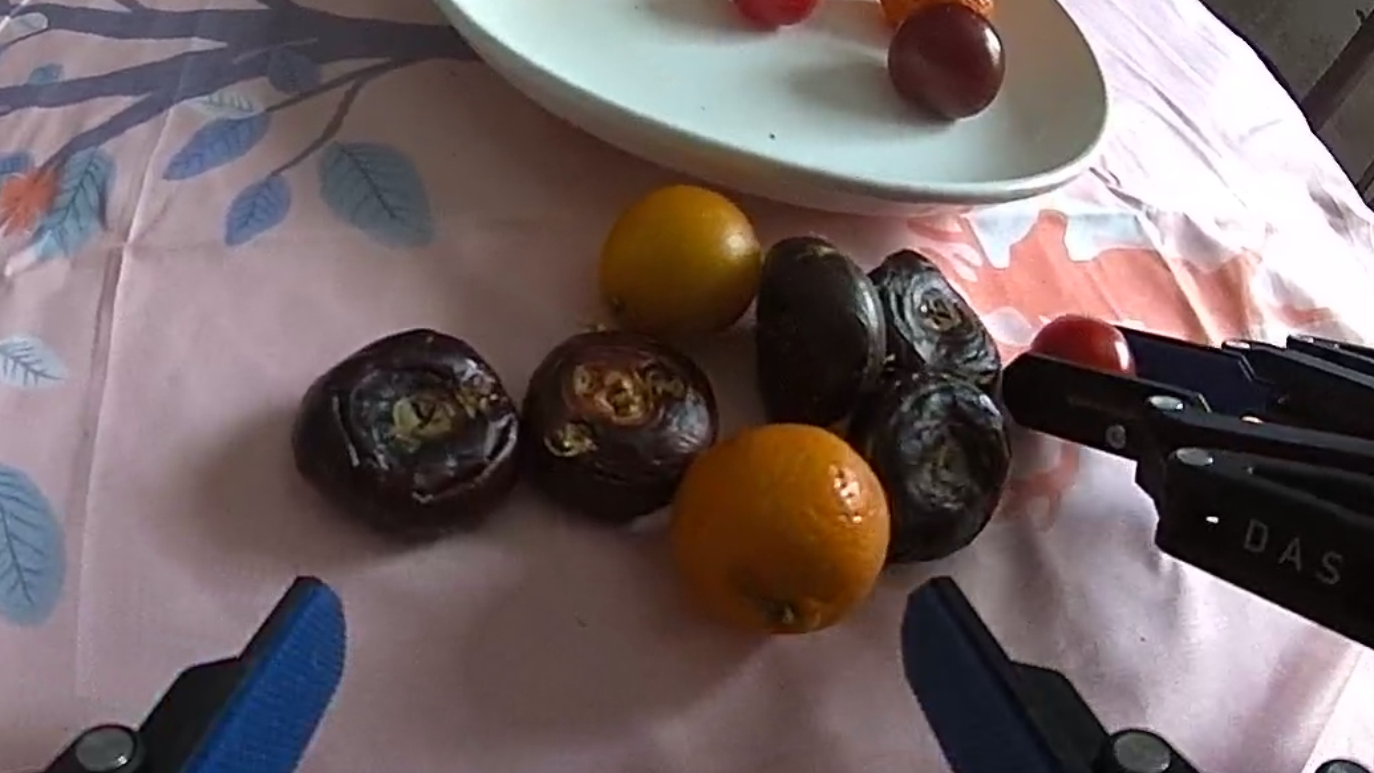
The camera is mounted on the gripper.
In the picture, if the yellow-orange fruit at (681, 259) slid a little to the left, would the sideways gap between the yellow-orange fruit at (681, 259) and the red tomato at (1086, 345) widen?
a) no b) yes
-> b)
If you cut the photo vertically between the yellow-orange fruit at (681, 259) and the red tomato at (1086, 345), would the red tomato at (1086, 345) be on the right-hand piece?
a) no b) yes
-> b)
